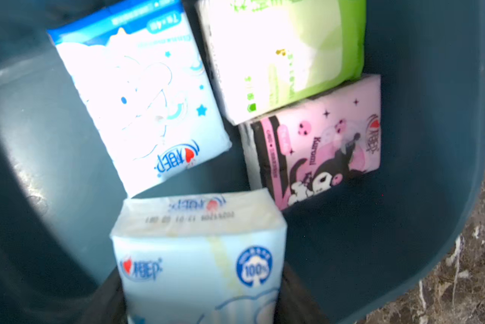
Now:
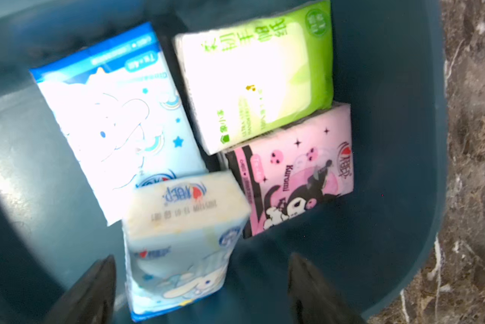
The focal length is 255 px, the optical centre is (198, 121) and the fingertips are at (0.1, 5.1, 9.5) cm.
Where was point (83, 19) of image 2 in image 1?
out of view
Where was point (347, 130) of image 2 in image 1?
[376, 102]
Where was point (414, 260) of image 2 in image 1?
[443, 243]
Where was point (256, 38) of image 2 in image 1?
out of view
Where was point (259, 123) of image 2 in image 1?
[287, 92]
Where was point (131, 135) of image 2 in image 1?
[153, 101]
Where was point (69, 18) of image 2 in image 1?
out of view
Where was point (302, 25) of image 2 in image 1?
out of view
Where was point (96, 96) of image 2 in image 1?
[116, 58]
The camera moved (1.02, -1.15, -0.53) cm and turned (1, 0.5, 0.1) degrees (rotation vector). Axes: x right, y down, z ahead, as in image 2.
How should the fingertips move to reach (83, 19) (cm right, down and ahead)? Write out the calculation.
Same point in image 1: out of view, so can't triangulate
Estimated depth ≈ 8.5 cm
Right of the camera ≈ -3.8 cm
Down from the camera ≈ -3.2 cm
Offset = (right, down, depth) − fingertips = (-3.8, -3.2, 8.5) − (0.1, 5.1, 9.5) = (-3.9, -8.3, -1.0) cm
Between the fingers? no
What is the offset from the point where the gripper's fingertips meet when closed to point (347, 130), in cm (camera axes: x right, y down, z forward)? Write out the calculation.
Same point in image 1: (376, 102)
Lens distortion: small
Corrected for the turn = (376, 102) rotated by (-1, -0.5, -0.1) degrees = (372, 106)
Shift in x = 372 − 347 = 25 px
Pixels from centre = 372 − 198 = 174 px
Depth = (focal length × move right − pixels from centre × move ahead) ÷ shift = (255 × 1.02 − 174 × (-0.53)) ÷ 25 = (260.1 − (-92.22)) ÷ 25 = 352.32 ÷ 25 = 14.1 cm
Right of the camera = (x − centre x) × depth ÷ focal length = (347 − 198) × 14.1 ÷ 255 = 8.2 cm
Down from the camera = (y − centre y) × depth ÷ focal length = (130 − 121) × 14.1 ÷ 255 = 0.5 cm
Offset = (right, down, depth) − fingertips = (8.2, 0.5, 14.1) − (0.1, 5.1, 9.5) = (8.1, -4.6, 4.6) cm
Between the fingers? no
